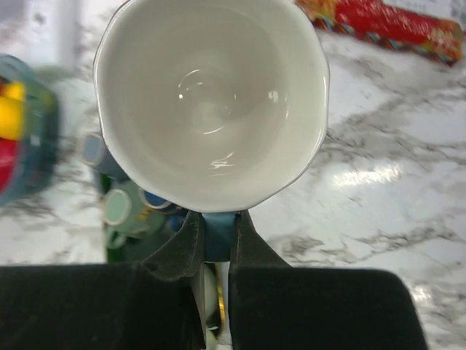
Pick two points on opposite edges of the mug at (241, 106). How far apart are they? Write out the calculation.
Real span ≈ 7.9 cm
Opposite edges: (97, 106), (327, 106)
Span in the image = 327 - 97 = 230 px
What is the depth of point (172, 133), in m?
0.113
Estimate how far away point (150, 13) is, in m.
0.092
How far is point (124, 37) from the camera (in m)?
0.092
